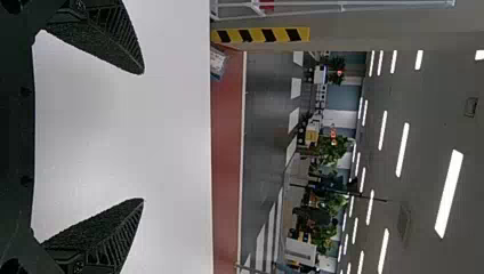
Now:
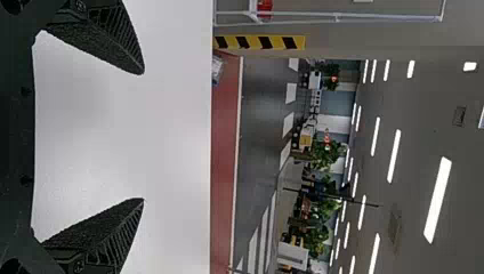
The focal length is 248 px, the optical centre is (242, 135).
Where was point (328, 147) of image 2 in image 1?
[334, 142]
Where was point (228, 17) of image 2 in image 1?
[230, 10]
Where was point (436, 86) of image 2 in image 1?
[446, 77]
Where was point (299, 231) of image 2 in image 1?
[306, 226]
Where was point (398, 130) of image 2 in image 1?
[407, 124]
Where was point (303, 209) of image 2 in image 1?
[310, 205]
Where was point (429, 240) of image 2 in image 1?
[441, 235]
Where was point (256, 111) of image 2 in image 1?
[260, 106]
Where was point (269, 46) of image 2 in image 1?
[273, 38]
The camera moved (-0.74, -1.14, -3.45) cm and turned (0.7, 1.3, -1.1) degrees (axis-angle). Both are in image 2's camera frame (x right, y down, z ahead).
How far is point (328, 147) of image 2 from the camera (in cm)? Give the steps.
Match in image 1: (334, 142)
Lens distortion: small
Corrected for the turn = (334, 142) rotated by (-0.7, -1.3, 1.1) degrees = (328, 147)
Parallax in x = 328 - 328 = 0 px, too small to triangulate
Estimated depth ≈ 915.1 cm
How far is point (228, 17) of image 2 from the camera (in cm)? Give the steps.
Match in image 1: (230, 10)
Lens distortion: small
Corrected for the turn = (230, 10) rotated by (-0.7, -1.3, 1.1) degrees = (227, 13)
Parallax in y = 13 - 17 = -4 px, too small to triangulate
Estimated depth ≈ 197.9 cm
